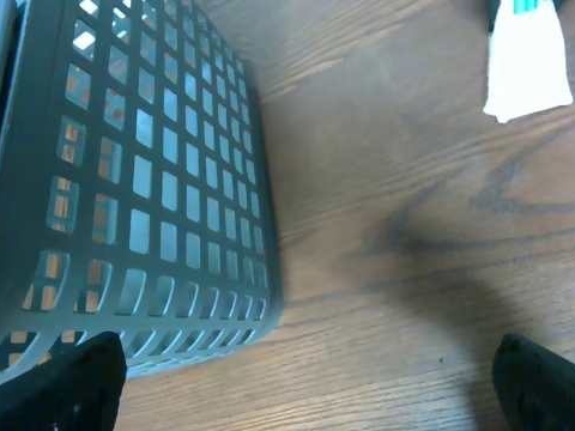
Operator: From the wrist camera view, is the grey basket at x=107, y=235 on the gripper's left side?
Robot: Yes.
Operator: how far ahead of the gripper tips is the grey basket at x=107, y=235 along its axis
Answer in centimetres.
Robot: About 10.4 cm.
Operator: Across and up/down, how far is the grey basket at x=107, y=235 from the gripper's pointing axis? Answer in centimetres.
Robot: Left: 10.2 cm, down: 2.5 cm.
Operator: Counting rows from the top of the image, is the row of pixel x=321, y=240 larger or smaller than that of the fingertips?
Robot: Smaller.
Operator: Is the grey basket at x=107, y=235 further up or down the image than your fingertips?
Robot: Up.
